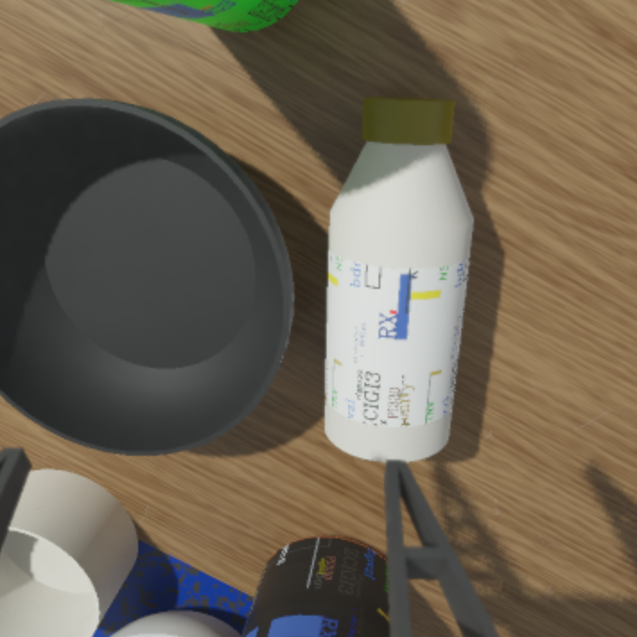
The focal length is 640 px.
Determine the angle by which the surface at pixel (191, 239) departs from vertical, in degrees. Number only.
90

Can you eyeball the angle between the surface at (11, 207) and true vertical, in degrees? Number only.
41

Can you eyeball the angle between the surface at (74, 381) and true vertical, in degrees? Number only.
34

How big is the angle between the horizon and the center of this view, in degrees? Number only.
68

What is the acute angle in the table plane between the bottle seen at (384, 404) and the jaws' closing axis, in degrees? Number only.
89

